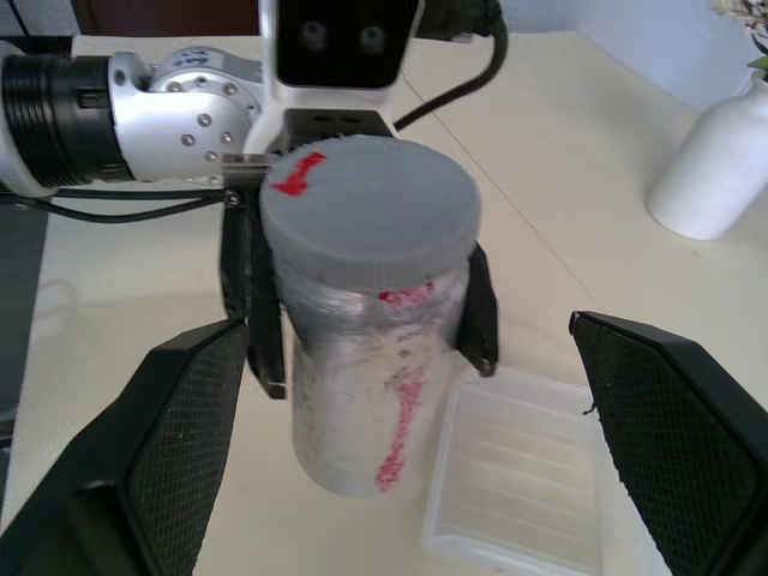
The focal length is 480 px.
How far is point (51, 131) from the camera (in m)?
0.190
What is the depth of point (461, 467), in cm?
27.7
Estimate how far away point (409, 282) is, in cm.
9.2
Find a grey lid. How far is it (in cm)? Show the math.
Location: (385, 213)
Endpoints: (262, 223), (479, 203)
Size in the image = √((479 − 262)² + (223 − 203)²) = 218 px
Actual size ≈ 4.4 cm
Distance = focal length × actual size / size in the image = 480 × 4.4 / 218 = 9.7 cm
